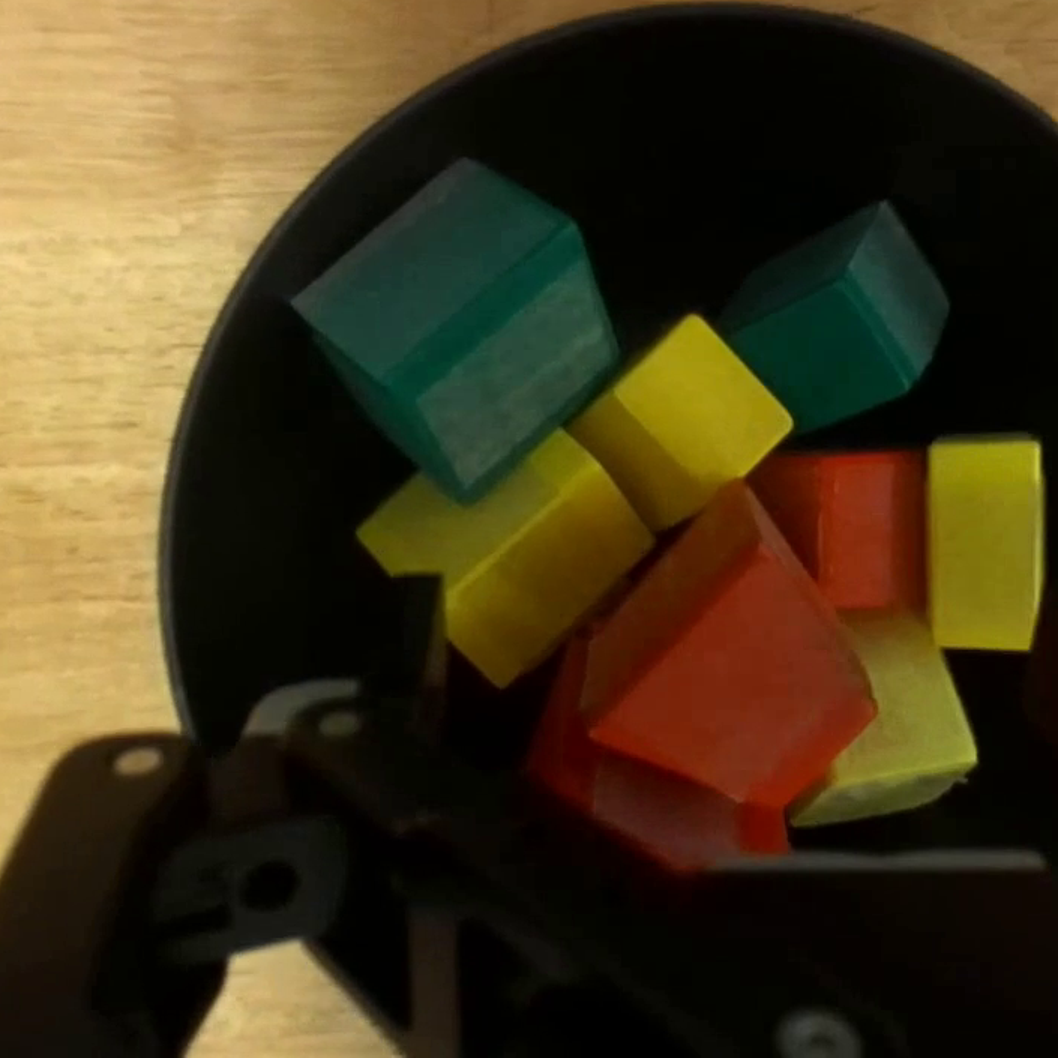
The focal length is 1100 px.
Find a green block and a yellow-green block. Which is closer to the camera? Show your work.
Green block: at (458, 317), depth ≈ 16.8 cm
Yellow-green block: at (904, 760), depth ≈ 19.8 cm
Comparison: 16.8 < 19.8
Closer: green block
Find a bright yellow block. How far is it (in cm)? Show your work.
Location: (685, 425)
Edge pixels: (616, 480), (747, 369)
Size in pixels = √((747 - 616)² + (480 - 369)²) = 172 px
Actual size ≈ 3.1 cm
Depth = focal length × actual size / size in pixels = 1100 × 3.1 / 172 = 19.8 cm
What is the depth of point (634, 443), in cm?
19.6
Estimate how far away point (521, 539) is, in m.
0.191
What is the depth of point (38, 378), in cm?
22.0
